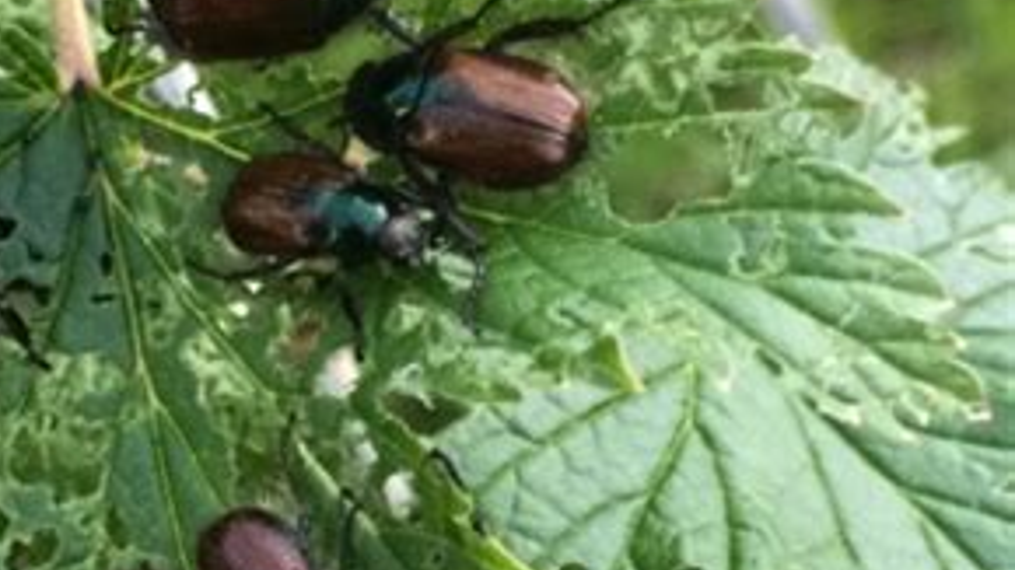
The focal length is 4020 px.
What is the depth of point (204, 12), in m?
0.179
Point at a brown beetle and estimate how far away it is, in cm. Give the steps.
Location: (477, 106)
Endpoints: (348, 120), (579, 92)
Span in the image = √((579 - 348)² + (120 - 92)²) = 233 px
True span ≈ 1.0 cm
Depth = focal length × true span / span in the image = 4020 × 1.0 / 233 = 17.3 cm
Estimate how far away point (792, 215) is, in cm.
18.0
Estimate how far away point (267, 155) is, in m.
0.181
